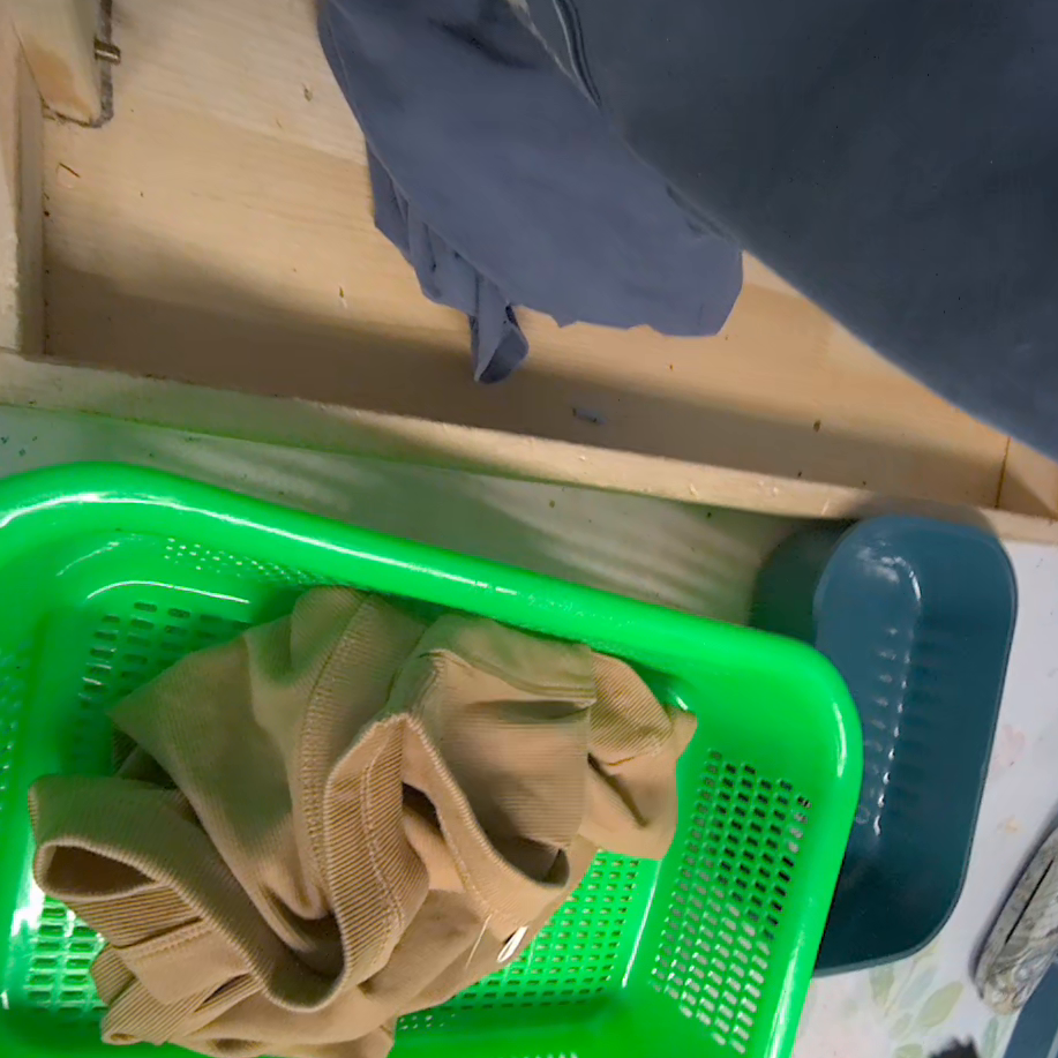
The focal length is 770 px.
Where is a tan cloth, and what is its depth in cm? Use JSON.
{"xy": [377, 782], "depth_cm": 27.4}
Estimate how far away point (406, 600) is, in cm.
29.0
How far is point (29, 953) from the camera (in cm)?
30.7
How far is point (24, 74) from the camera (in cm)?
23.6
